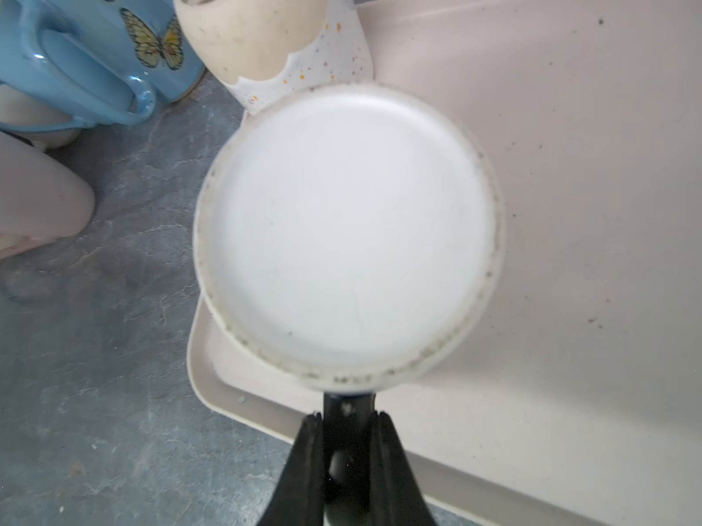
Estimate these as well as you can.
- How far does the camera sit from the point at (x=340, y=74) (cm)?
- 17 centimetres
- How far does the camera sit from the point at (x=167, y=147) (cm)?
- 27 centimetres
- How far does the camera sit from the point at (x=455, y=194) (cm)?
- 7 centimetres
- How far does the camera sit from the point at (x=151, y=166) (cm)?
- 28 centimetres
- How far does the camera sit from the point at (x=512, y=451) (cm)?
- 14 centimetres
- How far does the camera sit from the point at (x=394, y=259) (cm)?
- 7 centimetres
